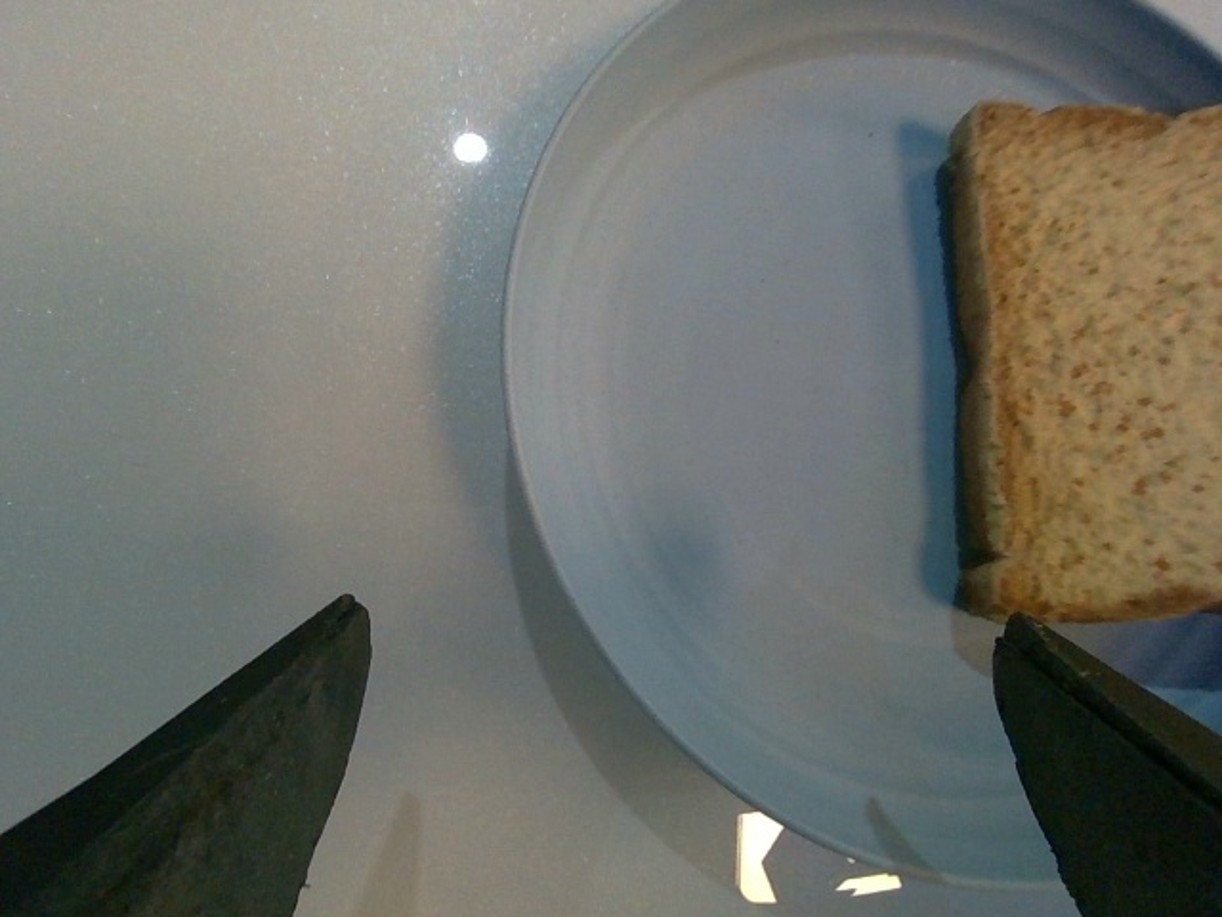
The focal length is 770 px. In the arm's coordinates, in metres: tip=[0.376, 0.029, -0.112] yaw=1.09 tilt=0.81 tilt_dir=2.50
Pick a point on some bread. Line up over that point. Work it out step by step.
Bread: at (1083, 205)
Going straight down, the gripper lands at: (617, 644)
Error right in the picture ≈ 0.095 m
Error up in the picture ≈ 0.092 m
Picture right, in the arm's axes = (cos(yaw), sin(yaw)) = (cos(1.09), sin(1.09)) = (0.462, 0.887)
Picture up, in the arm's axes = (-sin(yaw), cos(yaw)) = (-0.887, 0.462)
Move = error right × picture right + error up × picture up = 0.095 × (0.462, 0.887) + 0.092 × (-0.887, 0.462) = (-0.038, 0.127) m
New position = tip + move = (0.376, 0.029) + (-0.038, 0.127) = (0.338, 0.156) m
Distance to move = √((-0.038)² + 0.127²) = 0.133 m
Lined up already (within 0.02 m)? 0.133 ≥ 0.02, so no
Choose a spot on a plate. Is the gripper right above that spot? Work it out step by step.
Plate: at (732, 362)
Going straight down, the gripper lands at: (617, 644)
Error right in the picture ≈ 0.028 m
Error up in the picture ≈ 0.063 m
Picture right, in the arm's axes = (cos(yaw), sin(yaw)) = (cos(1.09), sin(1.09)) = (0.462, 0.887)
Picture up, in the arm's axes = (-sin(yaw), cos(yaw)) = (-0.887, 0.462)
Move = error right × picture right + error up × picture up = 0.028 × (0.462, 0.887) + 0.063 × (-0.887, 0.462) = (-0.043, 0.054) m
New position = tip + move = (0.376, 0.029) + (-0.043, 0.054) = (0.333, 0.083) m
Distance to move = √((-0.043)² + 0.054²) = 0.069 m
Lined up (within 0.02 m)? 0.069 ≥ 0.02, so no
